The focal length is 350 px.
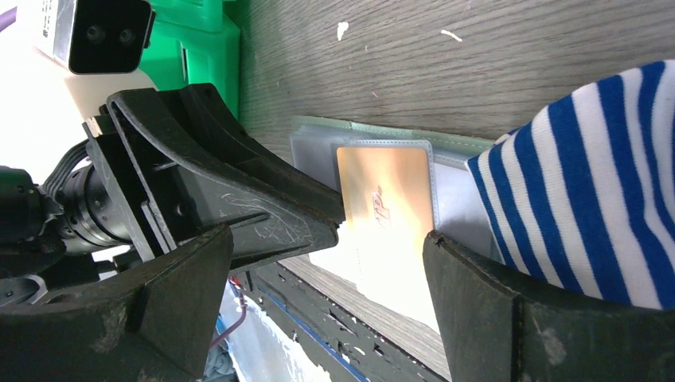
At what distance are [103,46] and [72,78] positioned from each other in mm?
23

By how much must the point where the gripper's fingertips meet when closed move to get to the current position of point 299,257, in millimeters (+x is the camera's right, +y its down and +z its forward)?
(-27, 38, 160)

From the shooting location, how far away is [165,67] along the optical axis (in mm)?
365

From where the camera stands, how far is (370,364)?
260mm

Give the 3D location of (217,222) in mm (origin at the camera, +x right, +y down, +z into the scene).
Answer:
(-59, 14, 176)

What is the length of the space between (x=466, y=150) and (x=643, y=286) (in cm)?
6.9

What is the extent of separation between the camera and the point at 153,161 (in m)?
0.17

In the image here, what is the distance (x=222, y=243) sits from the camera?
13.7cm

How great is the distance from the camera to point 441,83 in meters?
0.13

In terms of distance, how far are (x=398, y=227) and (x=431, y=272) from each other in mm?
33

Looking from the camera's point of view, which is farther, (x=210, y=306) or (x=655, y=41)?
(x=210, y=306)

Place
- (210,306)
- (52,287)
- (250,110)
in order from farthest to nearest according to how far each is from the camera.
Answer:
1. (250,110)
2. (52,287)
3. (210,306)

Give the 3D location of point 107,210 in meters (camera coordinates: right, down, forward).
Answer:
(-0.126, 0.008, 0.190)

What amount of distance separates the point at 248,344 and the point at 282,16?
58.1 cm

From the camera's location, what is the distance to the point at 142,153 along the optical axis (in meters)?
0.16

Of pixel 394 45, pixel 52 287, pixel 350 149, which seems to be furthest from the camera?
pixel 52 287

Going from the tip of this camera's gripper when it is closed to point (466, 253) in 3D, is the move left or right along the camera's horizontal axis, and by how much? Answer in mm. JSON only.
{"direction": "right", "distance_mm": 45}

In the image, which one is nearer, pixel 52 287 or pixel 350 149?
pixel 350 149

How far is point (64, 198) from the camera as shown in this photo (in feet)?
0.66

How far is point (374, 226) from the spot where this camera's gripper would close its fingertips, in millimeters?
38

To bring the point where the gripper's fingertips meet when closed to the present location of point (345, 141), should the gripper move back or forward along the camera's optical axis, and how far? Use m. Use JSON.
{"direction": "forward", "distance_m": 0.029}

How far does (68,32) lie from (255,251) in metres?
0.14

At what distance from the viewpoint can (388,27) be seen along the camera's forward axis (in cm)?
14.6

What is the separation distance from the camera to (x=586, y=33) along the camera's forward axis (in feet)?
0.30

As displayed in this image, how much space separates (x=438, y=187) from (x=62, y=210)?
213 millimetres

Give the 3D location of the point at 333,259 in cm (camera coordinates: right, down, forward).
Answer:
(0.0, 4.3, 22.8)

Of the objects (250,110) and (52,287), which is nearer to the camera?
(52,287)
